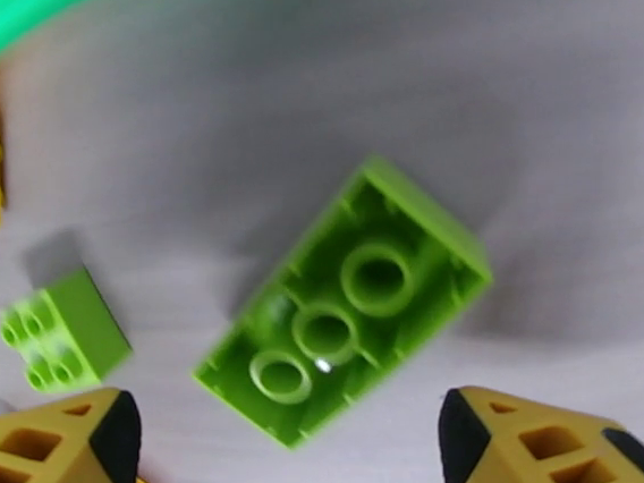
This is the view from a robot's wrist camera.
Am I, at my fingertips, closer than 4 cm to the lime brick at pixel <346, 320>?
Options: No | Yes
Yes

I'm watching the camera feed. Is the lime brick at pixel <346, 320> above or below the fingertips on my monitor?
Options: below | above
above

